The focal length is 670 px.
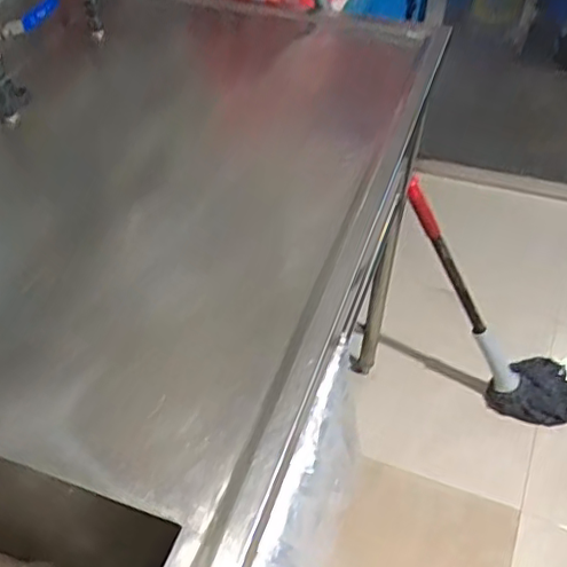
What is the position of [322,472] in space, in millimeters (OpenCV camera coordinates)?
(58, 283, 988)

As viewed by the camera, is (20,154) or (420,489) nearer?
(20,154)

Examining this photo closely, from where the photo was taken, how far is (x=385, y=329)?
73.38 inches

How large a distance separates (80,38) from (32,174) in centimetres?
25.6

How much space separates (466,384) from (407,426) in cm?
26.7

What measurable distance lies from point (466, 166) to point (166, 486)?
7.595 ft

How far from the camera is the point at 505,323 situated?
197.2cm

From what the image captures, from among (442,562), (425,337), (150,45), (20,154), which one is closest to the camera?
(20,154)

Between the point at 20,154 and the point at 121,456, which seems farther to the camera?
the point at 20,154

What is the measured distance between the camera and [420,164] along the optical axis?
108.41 inches

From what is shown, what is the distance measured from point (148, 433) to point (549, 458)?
1.30m

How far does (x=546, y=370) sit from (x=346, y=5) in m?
1.05

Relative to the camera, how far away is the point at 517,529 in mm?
1501

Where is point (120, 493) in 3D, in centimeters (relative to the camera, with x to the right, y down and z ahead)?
(-14.1, 18.2, 56.5)

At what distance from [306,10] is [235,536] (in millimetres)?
1003

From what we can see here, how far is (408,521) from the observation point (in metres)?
1.51

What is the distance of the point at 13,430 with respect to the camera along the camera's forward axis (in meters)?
0.61

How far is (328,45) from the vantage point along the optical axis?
3.918 feet

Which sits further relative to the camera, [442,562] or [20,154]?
[442,562]

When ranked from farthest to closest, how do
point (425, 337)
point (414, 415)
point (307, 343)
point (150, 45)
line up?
point (425, 337) → point (414, 415) → point (150, 45) → point (307, 343)

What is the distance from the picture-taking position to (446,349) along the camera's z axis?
1.83 m

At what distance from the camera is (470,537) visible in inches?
58.67

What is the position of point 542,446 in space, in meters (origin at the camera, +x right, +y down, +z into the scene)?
(0.633, 0.401, 1.648)
